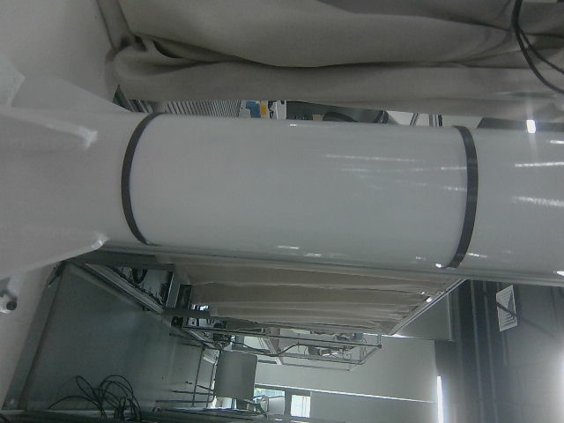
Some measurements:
Operator: Verify: point (49, 226) has smaller depth from the camera than point (162, 40).
Robot: Yes.
Operator: What's the depth to point (380, 22)? (Unit: inches)
Robot: 24.7
Operator: camera to point (441, 243) distance pls
(Unit: inches)
Robot: 12.1
Operator: For this image, determine the depth of point (193, 171). (Unit: inches)
Robot: 12.3
